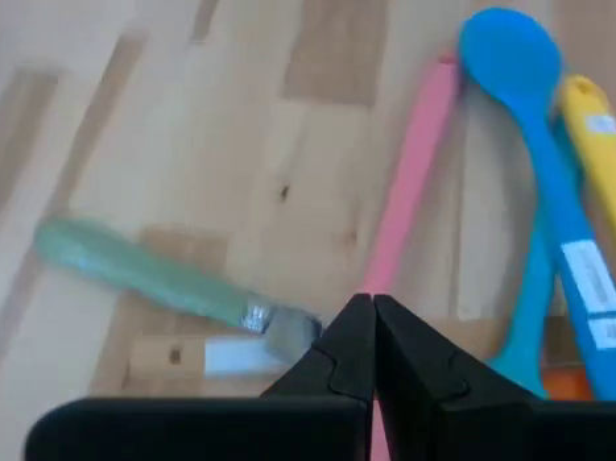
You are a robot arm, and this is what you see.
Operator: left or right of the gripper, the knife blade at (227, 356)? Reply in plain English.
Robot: Hmm, left.
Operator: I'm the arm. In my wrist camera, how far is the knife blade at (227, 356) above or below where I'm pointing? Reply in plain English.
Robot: 1.5 inches down relative to the gripper axis.
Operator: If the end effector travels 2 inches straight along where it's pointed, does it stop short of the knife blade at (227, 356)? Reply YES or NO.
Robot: NO
